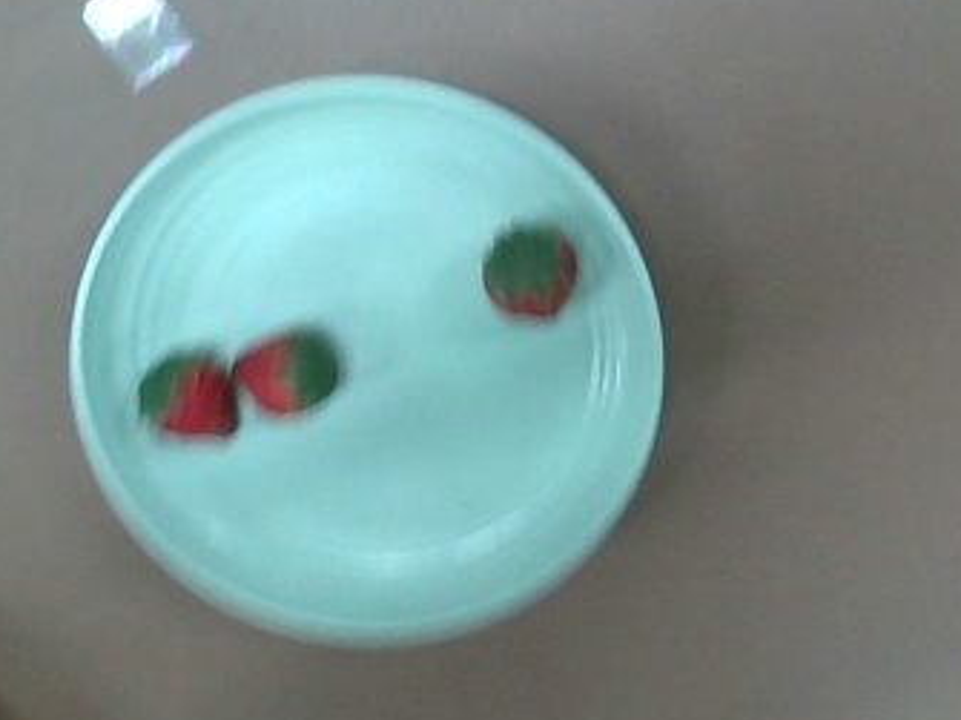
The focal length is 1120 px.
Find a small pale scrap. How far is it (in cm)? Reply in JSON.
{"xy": [144, 35], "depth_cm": 36.3}
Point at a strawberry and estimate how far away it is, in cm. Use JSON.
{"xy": [187, 400], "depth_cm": 37.2}
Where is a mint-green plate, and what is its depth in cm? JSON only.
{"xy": [474, 451], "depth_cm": 40.7}
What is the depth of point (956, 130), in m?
0.390
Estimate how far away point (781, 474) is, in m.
0.424
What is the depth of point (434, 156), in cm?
37.5
